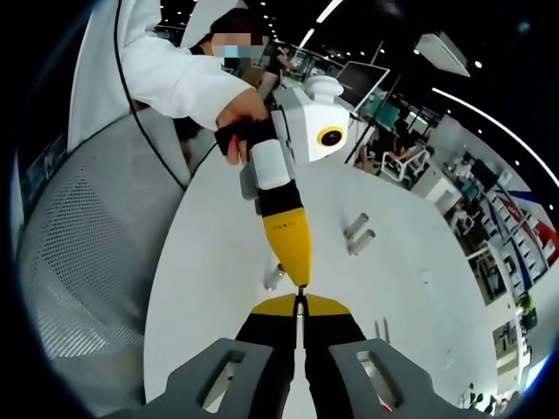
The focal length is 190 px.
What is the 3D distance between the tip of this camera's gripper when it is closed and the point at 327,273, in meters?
0.19

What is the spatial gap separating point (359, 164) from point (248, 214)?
2.24 m

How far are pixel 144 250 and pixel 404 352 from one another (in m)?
0.49

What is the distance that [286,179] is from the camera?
116mm

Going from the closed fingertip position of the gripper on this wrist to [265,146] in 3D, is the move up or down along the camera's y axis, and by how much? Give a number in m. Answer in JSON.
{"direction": "up", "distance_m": 0.107}

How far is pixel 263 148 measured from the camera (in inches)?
4.59

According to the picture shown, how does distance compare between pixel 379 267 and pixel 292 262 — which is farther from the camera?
pixel 379 267

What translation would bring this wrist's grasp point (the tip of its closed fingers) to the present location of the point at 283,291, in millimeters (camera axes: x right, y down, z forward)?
(-15, 53, 128)

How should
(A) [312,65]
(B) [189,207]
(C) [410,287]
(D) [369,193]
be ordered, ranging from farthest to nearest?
(A) [312,65] > (D) [369,193] > (C) [410,287] > (B) [189,207]

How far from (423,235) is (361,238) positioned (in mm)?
408

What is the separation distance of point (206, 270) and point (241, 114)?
0.20m

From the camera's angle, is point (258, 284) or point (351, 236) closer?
point (258, 284)

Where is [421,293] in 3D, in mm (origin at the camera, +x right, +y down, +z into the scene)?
(325, 200, 345)

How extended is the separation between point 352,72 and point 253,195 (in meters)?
0.91

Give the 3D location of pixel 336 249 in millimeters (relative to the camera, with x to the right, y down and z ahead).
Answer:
(89, 70, 350)

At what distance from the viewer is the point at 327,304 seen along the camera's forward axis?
9.3cm

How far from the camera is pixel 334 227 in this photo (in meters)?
0.39

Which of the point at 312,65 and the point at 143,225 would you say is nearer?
the point at 143,225

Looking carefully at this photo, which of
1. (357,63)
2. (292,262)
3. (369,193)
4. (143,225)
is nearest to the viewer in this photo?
(292,262)

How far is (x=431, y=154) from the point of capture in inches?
137.60

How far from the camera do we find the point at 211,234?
274mm

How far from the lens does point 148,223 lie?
23.5cm

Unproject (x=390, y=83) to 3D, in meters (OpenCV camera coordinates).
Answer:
(1.065, -1.390, 1.395)

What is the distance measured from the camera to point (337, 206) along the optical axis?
0.45m

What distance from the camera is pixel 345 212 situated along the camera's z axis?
44.6 cm

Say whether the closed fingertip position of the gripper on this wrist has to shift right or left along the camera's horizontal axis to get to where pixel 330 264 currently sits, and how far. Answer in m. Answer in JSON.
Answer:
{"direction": "right", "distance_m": 0.067}

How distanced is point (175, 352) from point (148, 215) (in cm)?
21.0
